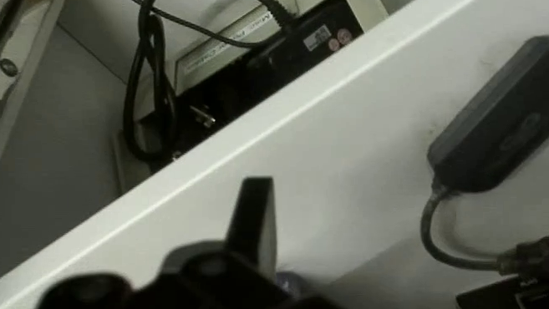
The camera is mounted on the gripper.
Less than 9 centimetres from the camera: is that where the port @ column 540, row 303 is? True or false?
false
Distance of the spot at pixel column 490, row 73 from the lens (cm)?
18.5
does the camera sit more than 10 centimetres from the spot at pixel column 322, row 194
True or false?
true
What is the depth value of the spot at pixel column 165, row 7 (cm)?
49.2
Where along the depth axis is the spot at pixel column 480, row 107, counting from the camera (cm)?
17.9
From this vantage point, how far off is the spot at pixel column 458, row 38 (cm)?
17.8
